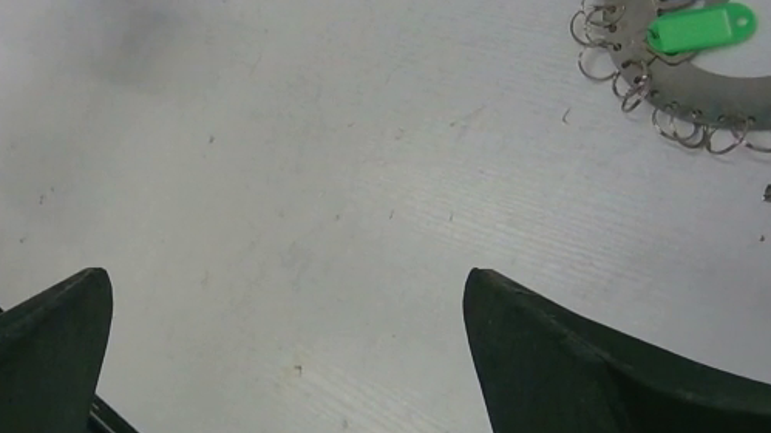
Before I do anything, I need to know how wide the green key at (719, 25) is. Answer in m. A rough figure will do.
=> 0.02 m
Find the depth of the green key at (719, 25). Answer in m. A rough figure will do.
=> 0.31 m
